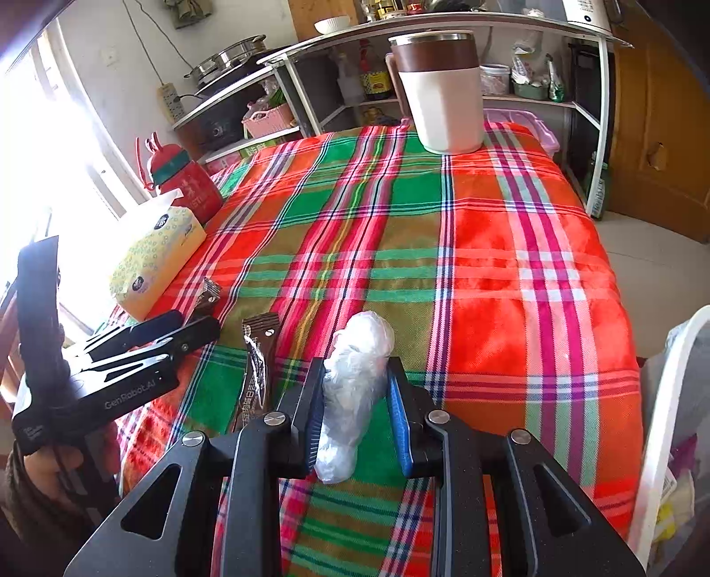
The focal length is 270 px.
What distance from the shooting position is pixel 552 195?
171 mm

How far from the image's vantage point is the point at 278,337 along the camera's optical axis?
16.6 centimetres

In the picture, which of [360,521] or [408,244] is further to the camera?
[408,244]

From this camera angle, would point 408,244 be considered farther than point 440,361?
Yes

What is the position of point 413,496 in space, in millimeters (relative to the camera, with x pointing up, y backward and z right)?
(-86, -94, 26)

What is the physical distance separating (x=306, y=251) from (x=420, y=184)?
11.5cm

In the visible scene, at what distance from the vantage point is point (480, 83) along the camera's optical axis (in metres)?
0.186

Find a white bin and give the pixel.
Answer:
(666,421)

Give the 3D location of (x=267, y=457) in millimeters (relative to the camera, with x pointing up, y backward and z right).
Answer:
(-42, -61, -23)

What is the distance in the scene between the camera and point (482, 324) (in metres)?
0.132

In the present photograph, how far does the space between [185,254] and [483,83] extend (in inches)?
42.00

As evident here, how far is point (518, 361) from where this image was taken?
11.4 cm

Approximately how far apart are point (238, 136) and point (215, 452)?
1.309 m

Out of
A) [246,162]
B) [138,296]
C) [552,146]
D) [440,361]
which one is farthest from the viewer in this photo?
[552,146]

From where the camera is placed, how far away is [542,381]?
0.343 feet

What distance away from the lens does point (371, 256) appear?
7.24 inches

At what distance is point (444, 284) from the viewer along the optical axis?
15.3 centimetres

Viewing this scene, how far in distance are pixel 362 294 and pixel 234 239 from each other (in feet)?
0.557
